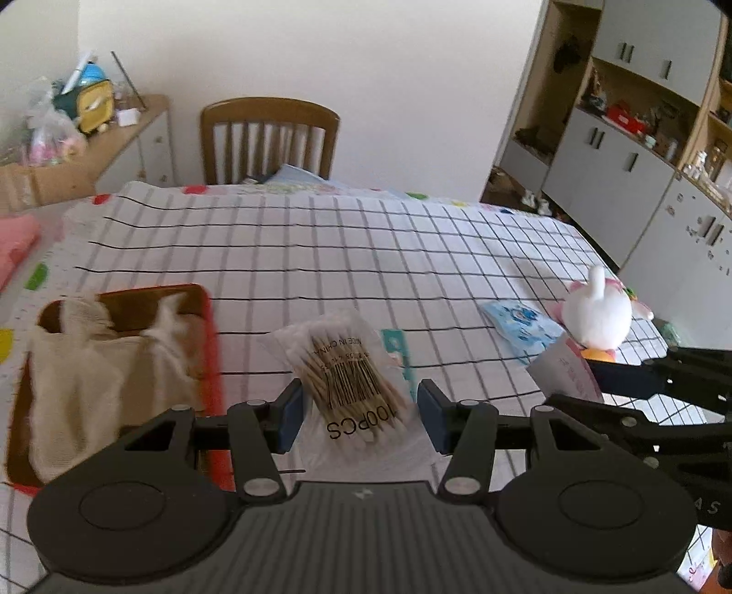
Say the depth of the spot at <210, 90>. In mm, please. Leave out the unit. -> 871
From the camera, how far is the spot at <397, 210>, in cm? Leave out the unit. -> 54.0
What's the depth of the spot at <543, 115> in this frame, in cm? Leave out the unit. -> 243.1
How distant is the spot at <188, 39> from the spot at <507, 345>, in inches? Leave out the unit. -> 46.3
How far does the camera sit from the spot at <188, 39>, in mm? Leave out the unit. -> 715
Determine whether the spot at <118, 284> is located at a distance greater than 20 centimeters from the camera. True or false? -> True
